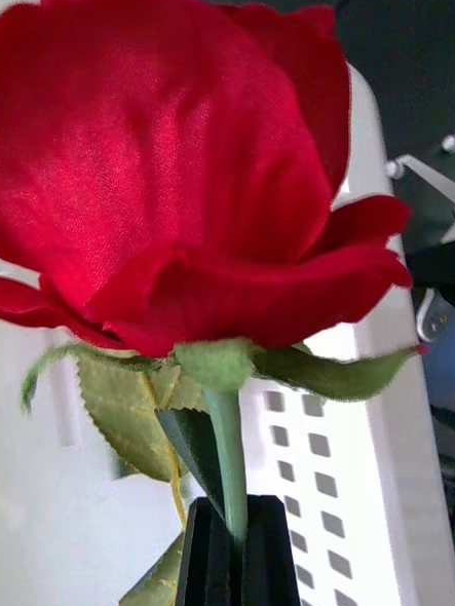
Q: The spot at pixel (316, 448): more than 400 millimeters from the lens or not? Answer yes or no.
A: no
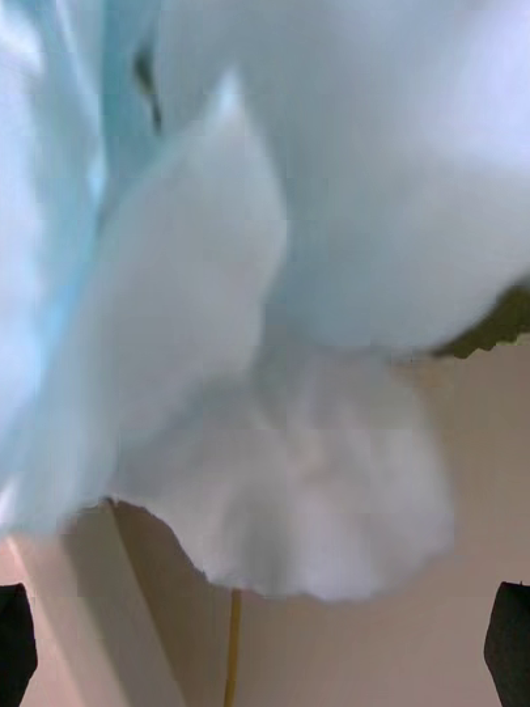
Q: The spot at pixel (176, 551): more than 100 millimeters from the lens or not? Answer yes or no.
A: yes
